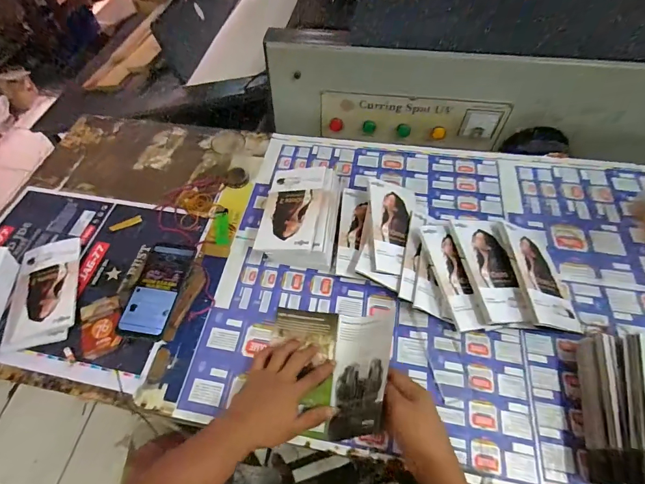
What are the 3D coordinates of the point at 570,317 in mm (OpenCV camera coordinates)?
(374, 114, 582)

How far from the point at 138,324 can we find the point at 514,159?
77.5 cm

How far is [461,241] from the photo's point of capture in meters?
0.60

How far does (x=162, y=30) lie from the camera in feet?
3.32

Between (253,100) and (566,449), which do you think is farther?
(253,100)

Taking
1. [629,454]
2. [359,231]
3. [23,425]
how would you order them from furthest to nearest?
[23,425]
[359,231]
[629,454]

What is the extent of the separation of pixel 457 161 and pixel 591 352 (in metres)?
0.41

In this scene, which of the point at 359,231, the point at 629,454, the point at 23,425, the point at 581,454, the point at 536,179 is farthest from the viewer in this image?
the point at 23,425

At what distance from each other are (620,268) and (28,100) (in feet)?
8.89

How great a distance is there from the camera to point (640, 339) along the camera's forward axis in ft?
1.62

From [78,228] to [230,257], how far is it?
0.32m

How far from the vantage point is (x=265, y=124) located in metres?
0.97

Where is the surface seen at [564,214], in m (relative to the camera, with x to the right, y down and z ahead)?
(0.439, -0.051, 0.700)

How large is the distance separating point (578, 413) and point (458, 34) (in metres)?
0.88

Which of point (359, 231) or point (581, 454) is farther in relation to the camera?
point (359, 231)

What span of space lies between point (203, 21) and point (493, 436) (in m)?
1.31

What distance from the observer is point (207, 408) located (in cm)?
50.0

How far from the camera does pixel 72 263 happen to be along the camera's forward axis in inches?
23.78

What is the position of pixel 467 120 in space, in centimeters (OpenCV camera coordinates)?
(30.3, -25.6, 79.2)

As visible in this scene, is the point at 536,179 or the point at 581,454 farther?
the point at 536,179

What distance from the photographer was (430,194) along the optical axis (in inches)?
28.49

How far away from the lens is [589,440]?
18.85 inches

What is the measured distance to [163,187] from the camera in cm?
72.5
